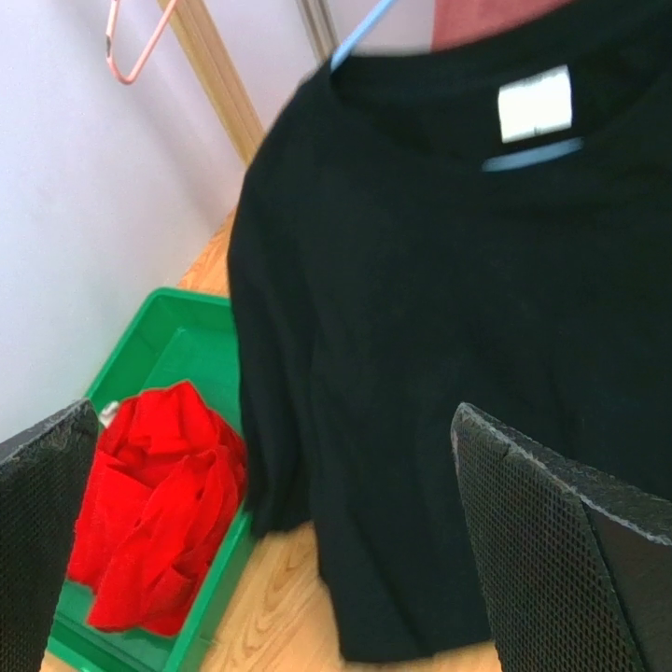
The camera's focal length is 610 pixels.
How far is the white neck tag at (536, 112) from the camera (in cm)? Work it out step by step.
True size ~ 2.9 cm
Opposite edges: (528, 78), (542, 134)
Apparent size = sqrt((542 - 528)**2 + (134 - 78)**2) = 58 px
Depth = focal length * true size / apparent size = 610 * 2.9 / 58 = 30.5 cm
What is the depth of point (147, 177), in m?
0.724
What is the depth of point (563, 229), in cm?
33.5
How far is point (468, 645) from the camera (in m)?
0.408
